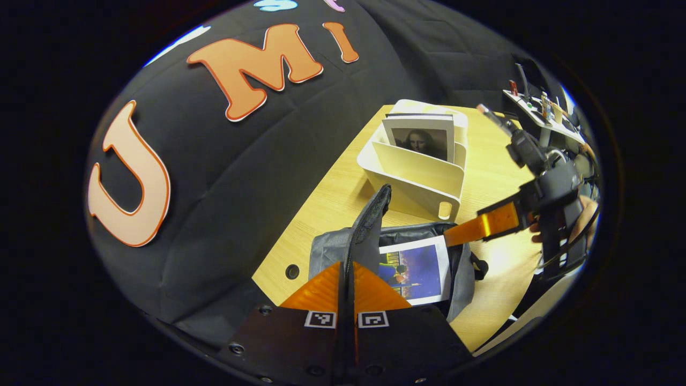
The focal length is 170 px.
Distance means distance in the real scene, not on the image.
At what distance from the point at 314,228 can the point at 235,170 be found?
0.326 meters

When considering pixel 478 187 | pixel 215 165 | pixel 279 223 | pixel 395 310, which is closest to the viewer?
pixel 395 310

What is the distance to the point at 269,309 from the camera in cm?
6.1

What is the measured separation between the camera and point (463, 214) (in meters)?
0.382

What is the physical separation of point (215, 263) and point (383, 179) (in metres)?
0.533

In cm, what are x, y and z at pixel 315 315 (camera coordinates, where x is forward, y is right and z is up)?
(6.1, -1.2, -6.3)

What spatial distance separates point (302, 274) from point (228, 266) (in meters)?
0.243

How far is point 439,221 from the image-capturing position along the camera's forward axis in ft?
1.250

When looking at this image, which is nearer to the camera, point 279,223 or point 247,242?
point 247,242

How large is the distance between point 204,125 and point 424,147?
50.2 cm

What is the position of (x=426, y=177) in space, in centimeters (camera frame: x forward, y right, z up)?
(40.2, 21.9, 5.4)

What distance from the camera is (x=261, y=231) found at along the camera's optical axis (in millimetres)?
502

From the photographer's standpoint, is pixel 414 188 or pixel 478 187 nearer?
pixel 414 188

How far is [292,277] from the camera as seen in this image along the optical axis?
0.470m

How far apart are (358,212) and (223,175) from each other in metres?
0.405

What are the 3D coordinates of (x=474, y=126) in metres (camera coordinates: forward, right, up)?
(0.531, 0.589, 0.350)

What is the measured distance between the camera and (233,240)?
41.3 cm

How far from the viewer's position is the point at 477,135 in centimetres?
50.1

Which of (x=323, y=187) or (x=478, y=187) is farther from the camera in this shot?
(x=323, y=187)

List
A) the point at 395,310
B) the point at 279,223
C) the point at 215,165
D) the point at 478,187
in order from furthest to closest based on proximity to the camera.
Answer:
1. the point at 279,223
2. the point at 478,187
3. the point at 215,165
4. the point at 395,310

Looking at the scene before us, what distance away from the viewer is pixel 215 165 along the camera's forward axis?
305mm

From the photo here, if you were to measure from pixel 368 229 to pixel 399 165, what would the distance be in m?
0.316

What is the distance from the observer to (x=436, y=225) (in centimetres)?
37.0
